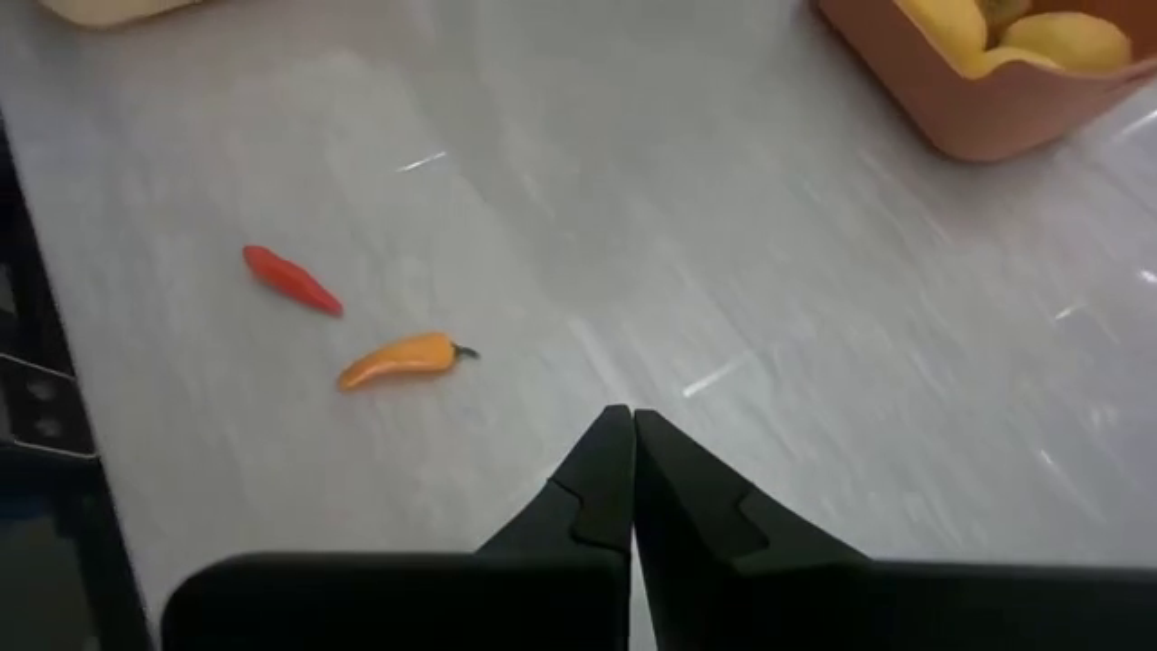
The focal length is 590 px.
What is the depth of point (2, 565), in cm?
23.3
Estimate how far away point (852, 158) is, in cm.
34.5
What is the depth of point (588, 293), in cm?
29.8
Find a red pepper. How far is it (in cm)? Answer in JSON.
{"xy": [272, 268], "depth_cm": 28.0}
